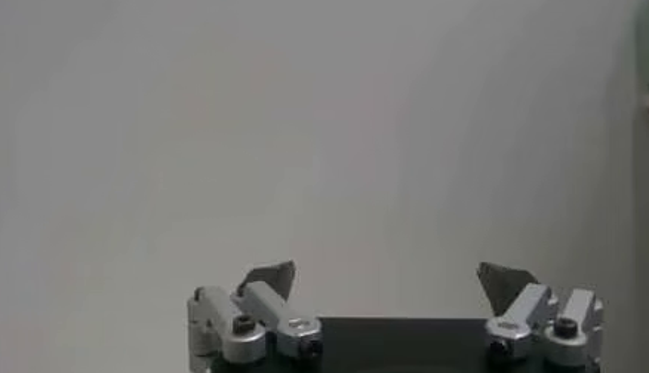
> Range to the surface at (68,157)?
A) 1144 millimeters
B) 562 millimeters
B) 562 millimeters
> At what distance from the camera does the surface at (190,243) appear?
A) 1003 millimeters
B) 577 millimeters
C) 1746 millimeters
B) 577 millimeters
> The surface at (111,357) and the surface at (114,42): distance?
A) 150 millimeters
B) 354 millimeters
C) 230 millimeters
B) 354 millimeters
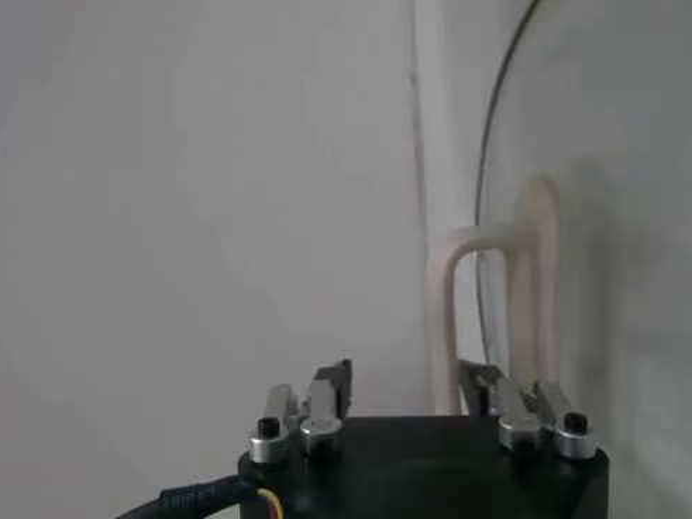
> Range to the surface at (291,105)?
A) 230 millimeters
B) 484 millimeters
B) 484 millimeters
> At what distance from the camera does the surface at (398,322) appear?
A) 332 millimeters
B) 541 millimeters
B) 541 millimeters
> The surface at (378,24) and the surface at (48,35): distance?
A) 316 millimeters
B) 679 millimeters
A) 316 millimeters
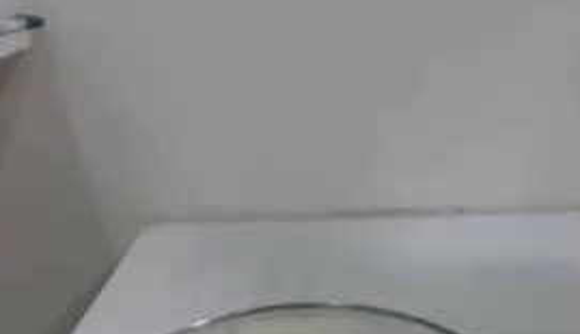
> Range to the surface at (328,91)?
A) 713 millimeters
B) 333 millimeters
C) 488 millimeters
A) 713 millimeters
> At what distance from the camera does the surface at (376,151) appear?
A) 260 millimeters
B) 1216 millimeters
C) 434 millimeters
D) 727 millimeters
D) 727 millimeters
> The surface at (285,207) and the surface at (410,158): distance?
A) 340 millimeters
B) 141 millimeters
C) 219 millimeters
B) 141 millimeters
